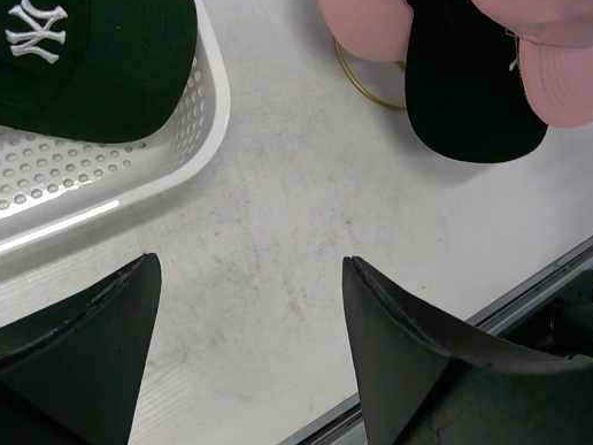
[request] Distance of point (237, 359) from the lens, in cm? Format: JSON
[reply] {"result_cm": 39}
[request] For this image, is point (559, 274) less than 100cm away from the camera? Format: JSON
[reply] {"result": true}
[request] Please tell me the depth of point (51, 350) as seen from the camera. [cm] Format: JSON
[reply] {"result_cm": 7}
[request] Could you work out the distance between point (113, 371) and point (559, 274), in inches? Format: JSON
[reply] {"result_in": 24}
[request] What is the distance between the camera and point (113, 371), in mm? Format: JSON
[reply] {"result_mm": 104}
